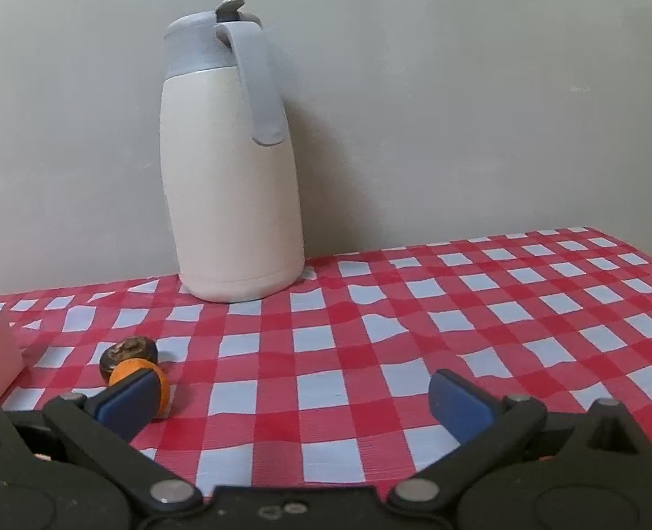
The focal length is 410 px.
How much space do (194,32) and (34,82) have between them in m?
0.28

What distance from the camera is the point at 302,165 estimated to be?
477 millimetres

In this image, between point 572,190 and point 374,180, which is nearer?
point 374,180

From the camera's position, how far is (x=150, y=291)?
39.9cm

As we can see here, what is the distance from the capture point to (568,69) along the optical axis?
0.48m

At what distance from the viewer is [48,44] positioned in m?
0.38

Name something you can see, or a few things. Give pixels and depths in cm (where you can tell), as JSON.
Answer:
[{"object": "cream thermos jug", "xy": [236, 186], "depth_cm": 34.0}, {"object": "red-and-white checked tablecloth", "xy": [502, 320], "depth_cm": 31.3}, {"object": "small orange fruit", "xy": [130, 368]}]

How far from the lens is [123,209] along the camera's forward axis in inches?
18.33

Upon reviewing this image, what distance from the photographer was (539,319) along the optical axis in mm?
306

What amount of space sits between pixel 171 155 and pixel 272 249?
12.4cm

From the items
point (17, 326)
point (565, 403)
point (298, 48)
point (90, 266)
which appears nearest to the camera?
point (565, 403)

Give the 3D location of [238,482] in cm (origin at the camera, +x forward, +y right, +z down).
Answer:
(18.3, -4.2, 10.8)

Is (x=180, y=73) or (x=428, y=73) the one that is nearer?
(x=180, y=73)

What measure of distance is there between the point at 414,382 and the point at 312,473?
0.311 ft

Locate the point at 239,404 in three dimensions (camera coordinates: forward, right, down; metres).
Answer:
(0.242, -0.052, 0.086)

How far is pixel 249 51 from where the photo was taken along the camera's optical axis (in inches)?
10.89

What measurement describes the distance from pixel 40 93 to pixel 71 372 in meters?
0.36

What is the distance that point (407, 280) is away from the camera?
39.7 cm
